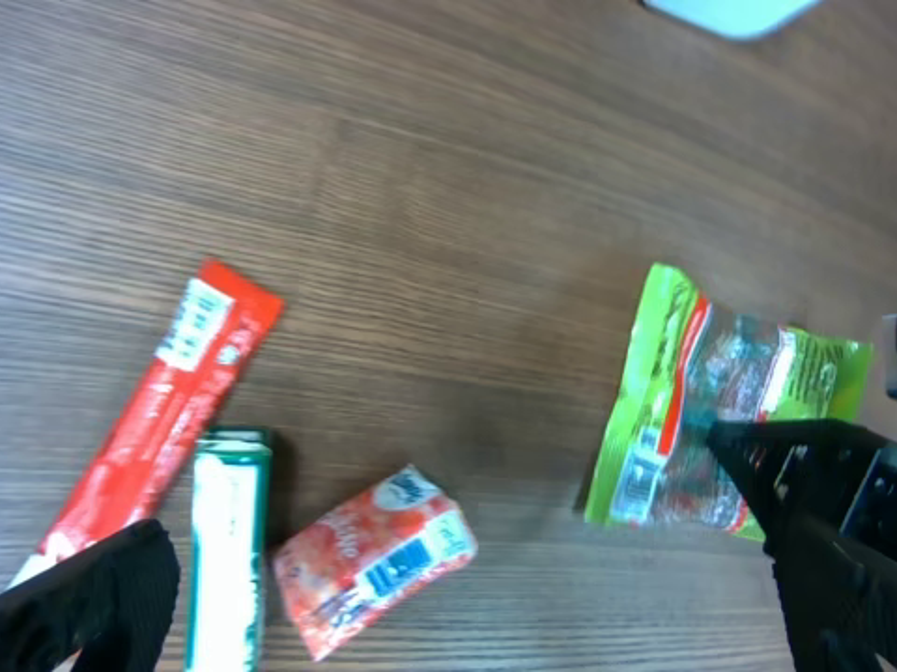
Suppose a calibration error shifted a marker from the green-white packet located at (722, 364) to the red stick packet located at (227, 314). In which direction is the shift, left or right?
Answer:
left
Using pixel coordinates with the origin at the top-left corner, does the red stick packet located at (227, 314) have a smaller x value than the green-white packet located at (722, 364)?
Answer:
yes
